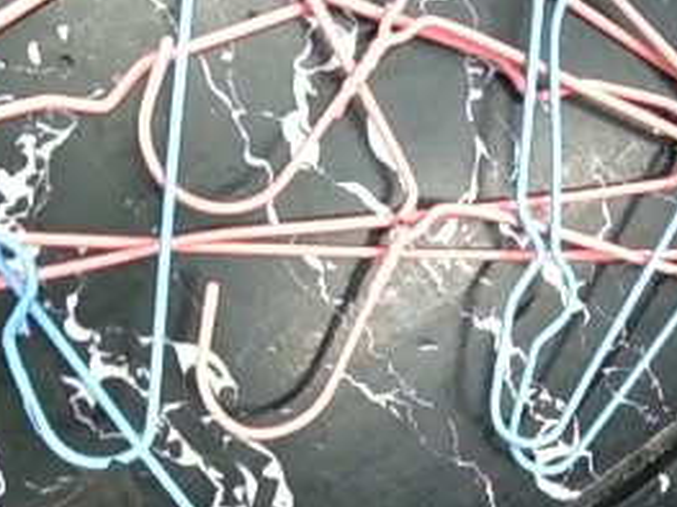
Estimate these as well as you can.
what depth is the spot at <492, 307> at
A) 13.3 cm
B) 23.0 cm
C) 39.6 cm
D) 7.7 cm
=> C) 39.6 cm
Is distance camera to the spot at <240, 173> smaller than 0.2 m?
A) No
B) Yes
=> A) No
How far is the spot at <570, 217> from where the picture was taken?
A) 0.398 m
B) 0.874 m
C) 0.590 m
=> A) 0.398 m
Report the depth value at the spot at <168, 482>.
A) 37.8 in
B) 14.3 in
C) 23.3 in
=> B) 14.3 in
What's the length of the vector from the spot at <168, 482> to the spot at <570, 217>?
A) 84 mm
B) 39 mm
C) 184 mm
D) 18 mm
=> C) 184 mm
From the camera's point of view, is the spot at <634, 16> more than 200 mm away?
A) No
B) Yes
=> B) Yes
